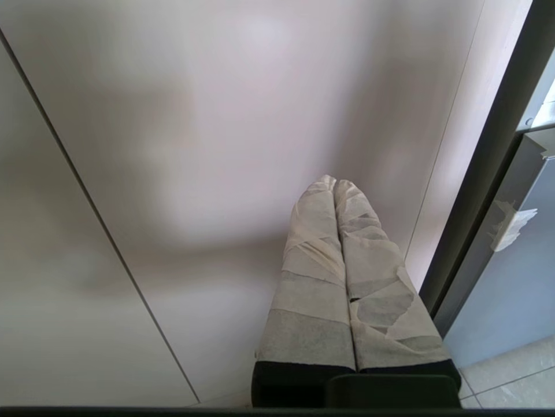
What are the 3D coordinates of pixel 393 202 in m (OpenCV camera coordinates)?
(0.182, -0.009, 0.574)

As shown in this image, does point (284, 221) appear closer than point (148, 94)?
No

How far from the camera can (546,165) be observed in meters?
0.465

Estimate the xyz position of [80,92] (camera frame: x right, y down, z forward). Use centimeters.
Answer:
(-17.6, -10.4, 34.7)

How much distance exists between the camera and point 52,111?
35.3 cm

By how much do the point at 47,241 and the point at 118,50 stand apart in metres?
0.252

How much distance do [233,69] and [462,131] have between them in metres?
0.333

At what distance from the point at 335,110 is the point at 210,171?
6.30 inches

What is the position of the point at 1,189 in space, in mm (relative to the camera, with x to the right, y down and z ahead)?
(-279, -19, 394)

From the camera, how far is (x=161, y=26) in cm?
32.6

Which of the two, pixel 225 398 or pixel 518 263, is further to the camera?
pixel 225 398

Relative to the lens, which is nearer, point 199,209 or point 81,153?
point 81,153

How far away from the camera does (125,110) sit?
368mm

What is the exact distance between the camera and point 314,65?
0.385 meters

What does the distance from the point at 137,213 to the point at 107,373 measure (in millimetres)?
415

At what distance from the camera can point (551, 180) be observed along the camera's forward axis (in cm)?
49.1

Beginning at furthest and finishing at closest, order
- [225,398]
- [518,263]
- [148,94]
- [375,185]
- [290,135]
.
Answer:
[225,398] > [518,263] > [375,185] > [290,135] > [148,94]

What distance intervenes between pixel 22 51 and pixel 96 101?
6.3cm

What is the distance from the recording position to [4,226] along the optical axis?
0.426 m

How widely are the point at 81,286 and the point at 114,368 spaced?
255mm

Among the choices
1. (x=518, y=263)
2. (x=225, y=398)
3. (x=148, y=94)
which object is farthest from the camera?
(x=225, y=398)

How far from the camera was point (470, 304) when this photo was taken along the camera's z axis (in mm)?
718

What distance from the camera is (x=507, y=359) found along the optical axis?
1.057 metres
